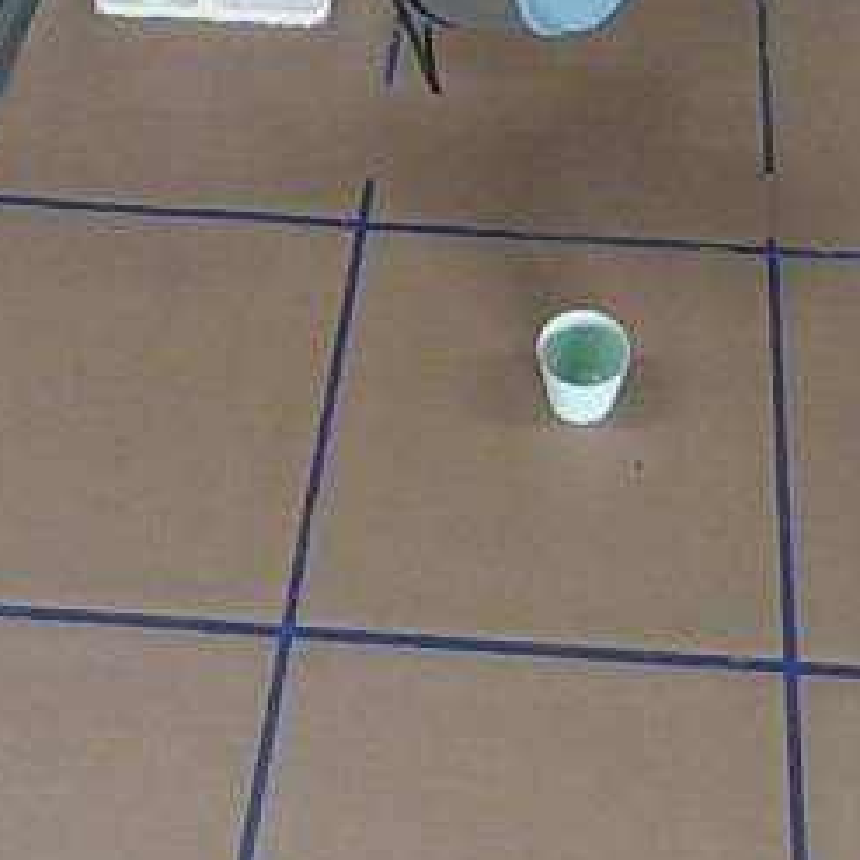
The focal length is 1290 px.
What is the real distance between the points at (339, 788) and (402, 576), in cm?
16.8
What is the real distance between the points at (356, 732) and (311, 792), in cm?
5.3
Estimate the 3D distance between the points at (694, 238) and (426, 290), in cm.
26.3
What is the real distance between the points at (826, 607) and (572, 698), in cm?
21.6
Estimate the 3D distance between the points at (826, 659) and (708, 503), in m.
0.157
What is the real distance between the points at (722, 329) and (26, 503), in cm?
62.7
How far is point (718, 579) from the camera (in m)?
1.046
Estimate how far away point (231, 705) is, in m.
0.988
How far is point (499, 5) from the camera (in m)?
0.835
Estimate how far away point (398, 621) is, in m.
1.026
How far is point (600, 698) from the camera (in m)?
0.990
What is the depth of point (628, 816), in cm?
94.4
